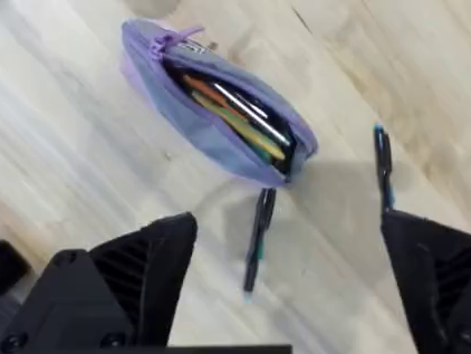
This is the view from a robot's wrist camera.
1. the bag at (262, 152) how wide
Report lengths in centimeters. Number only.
7.9
